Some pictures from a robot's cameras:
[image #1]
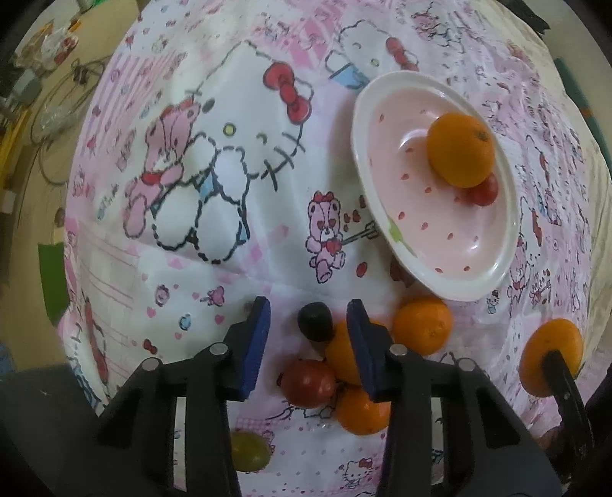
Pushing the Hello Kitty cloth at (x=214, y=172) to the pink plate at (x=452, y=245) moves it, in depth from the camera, farther
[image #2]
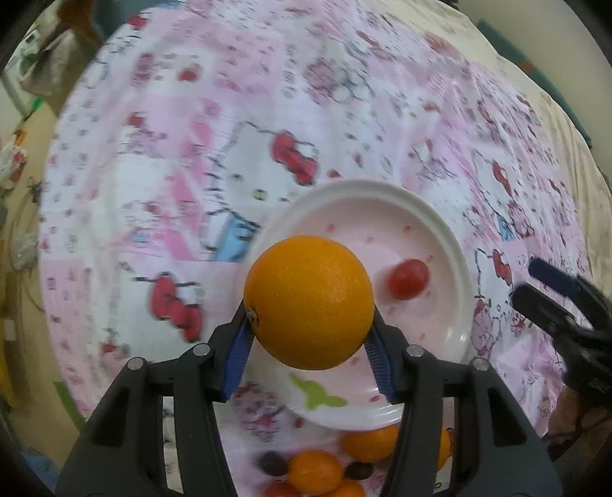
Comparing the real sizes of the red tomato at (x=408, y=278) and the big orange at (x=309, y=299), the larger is the big orange.
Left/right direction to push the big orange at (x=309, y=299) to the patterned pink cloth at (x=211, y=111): left.
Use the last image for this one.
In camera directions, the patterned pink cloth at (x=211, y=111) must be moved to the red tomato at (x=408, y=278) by 176 millimetres right, 159 millimetres down and 16 millimetres back.
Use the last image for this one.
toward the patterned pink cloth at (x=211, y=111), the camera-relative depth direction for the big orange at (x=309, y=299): farther
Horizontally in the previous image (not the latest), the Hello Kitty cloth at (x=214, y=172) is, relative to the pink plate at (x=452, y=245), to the left.
